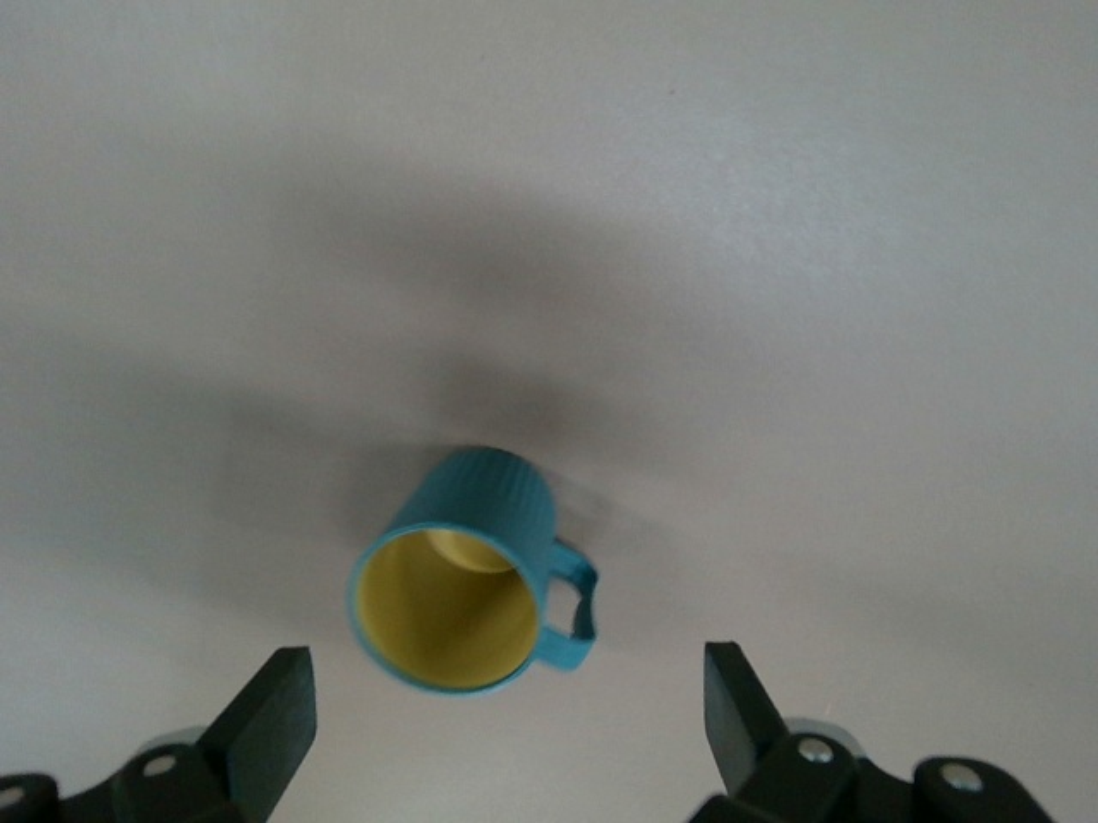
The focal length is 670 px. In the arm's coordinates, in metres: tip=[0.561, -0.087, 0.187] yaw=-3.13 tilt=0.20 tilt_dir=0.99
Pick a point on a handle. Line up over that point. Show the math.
Handle: pixel (561, 650)
Going straight down, the gripper lands at: (569, 427)
Gap right in the picture ~ 0.001 m
Gap up in the picture ~ -0.089 m
Picture right, in the arm's axes = (cos(yaw), sin(yaw)) = (cos(-3.13), sin(-3.13)) = (-1.000, -0.012)
Picture up, in the arm's axes = (-sin(yaw), cos(yaw)) = (0.012, -1.000)
Move = gap right * picture right + gap up * picture up = 0.001 * (-1.000, -0.012) + (-0.089) * (0.012, -1.000) = (-0.002, 0.089) m
Goal = tip + move = (0.561, -0.087) + (-0.002, 0.089) = (0.559, 0.002) m
Length of the move = sqrt((-0.002)**2 + 0.089**2) = 0.089 m
Lined up to begin with (within 0.02 m)? 0.089 >= 0.02, so no
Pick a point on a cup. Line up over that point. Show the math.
Cup: pixel (448, 592)
Going straight down, the gripper lands at: (569, 427)
Gap right in the picture ~ -0.061 m
Gap up in the picture ~ -0.082 m
Picture right, in the arm's axes = (cos(yaw), sin(yaw)) = (cos(-3.13), sin(-3.13)) = (-1.000, -0.012)
Picture up, in the arm's axes = (-sin(yaw), cos(yaw)) = (0.012, -1.000)
Move = gap right * picture right + gap up * picture up = -0.061 * (-1.000, -0.012) + (-0.082) * (0.012, -1.000) = (0.060, 0.083) m
Goal = tip + move = (0.561, -0.087) + (0.060, 0.083) = (0.621, -0.004) m
Length of the move = sqrt(0.060**2 + 0.083**2) = 0.102 m
Lined up to begin with (within 0.02 m)? 0.102 >= 0.02, so no
